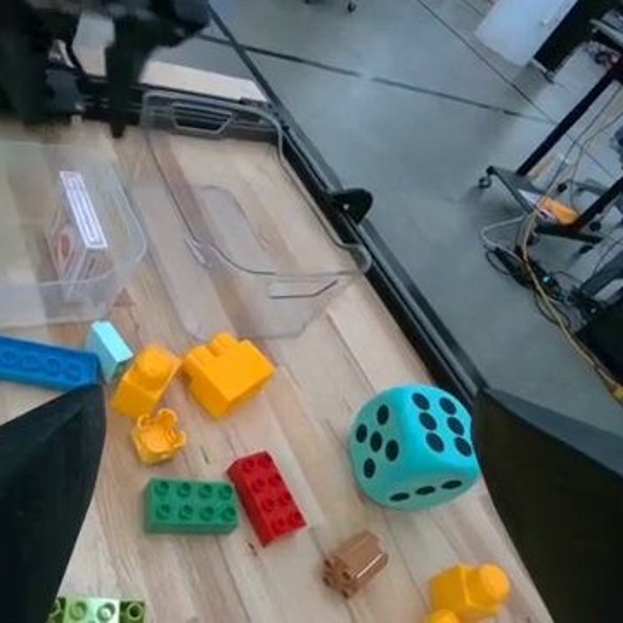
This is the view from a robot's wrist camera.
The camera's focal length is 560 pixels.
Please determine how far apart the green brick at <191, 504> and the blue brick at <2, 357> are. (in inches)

About 7.0 inches.

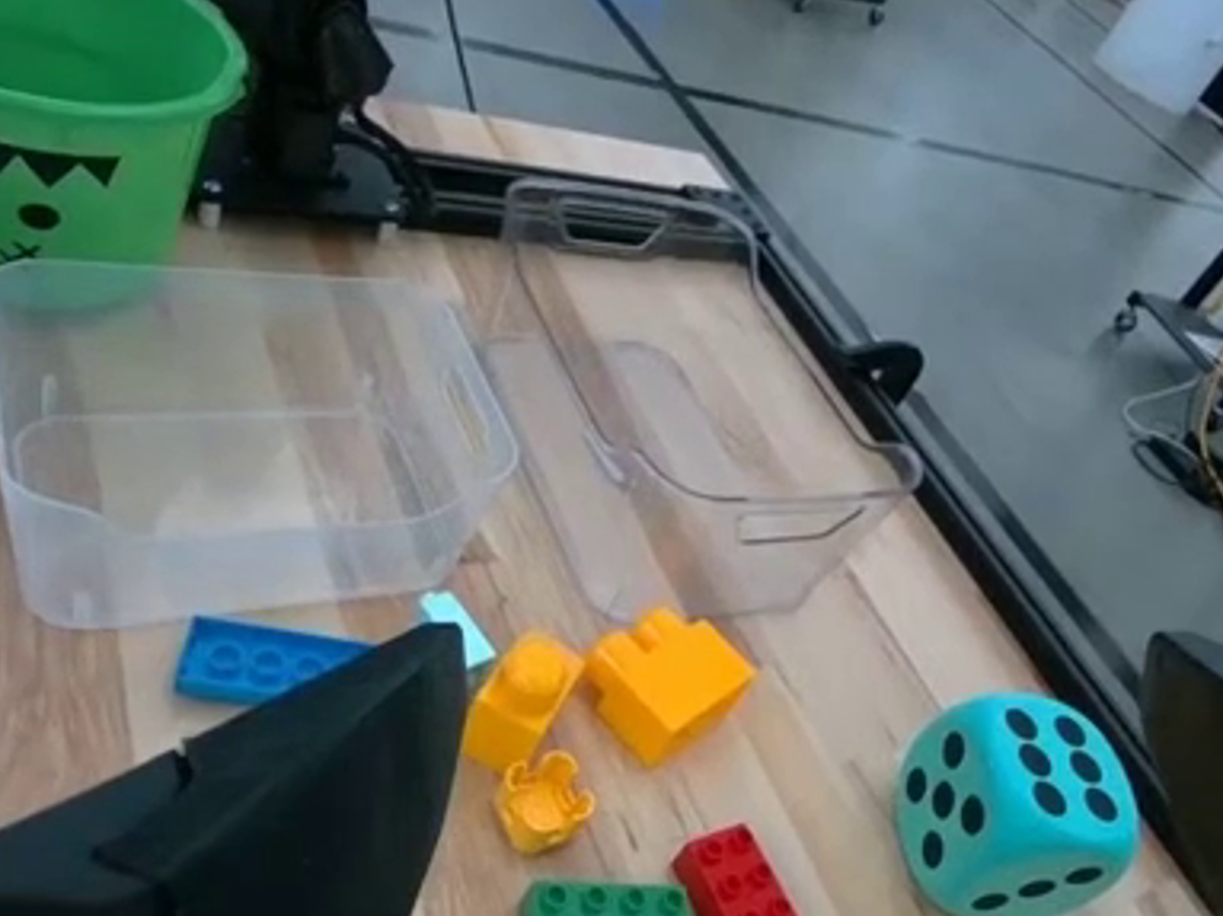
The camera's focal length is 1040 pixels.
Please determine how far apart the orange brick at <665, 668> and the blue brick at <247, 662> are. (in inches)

About 7.0 inches.

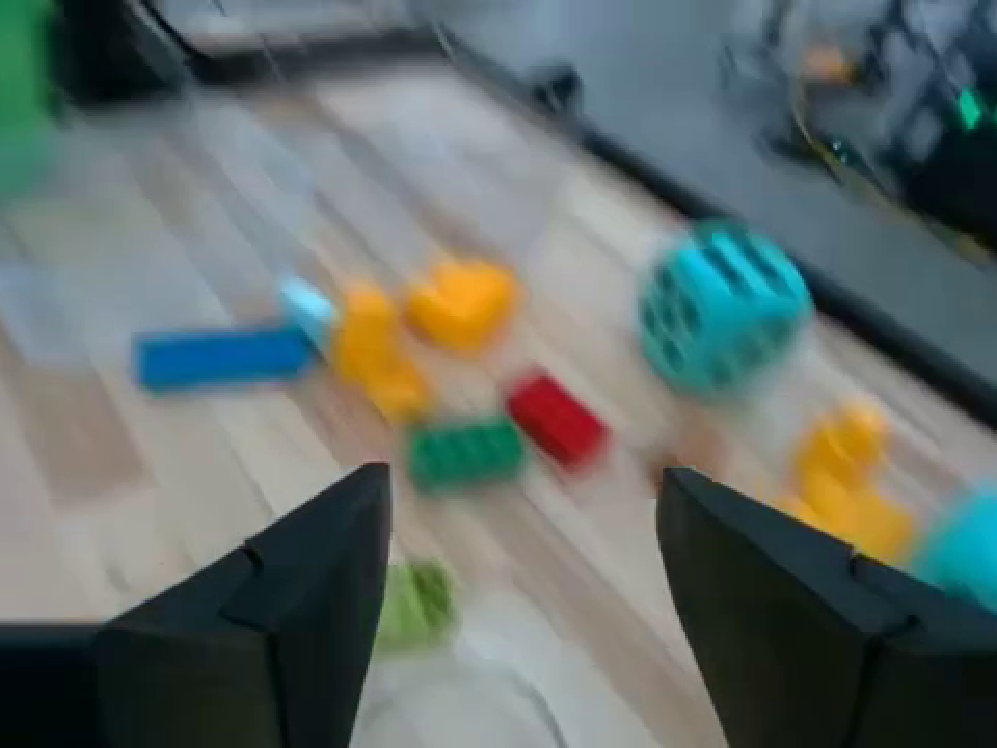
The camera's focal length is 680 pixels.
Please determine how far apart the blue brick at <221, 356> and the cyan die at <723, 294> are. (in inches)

About 12.2 inches.

